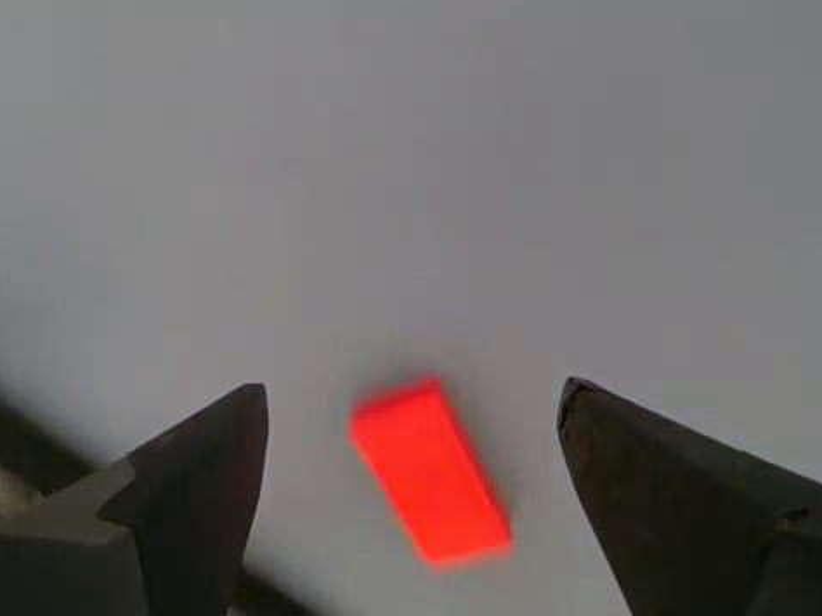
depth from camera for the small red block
Roughly 0.165m.
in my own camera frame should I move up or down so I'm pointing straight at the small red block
The gripper should go down.
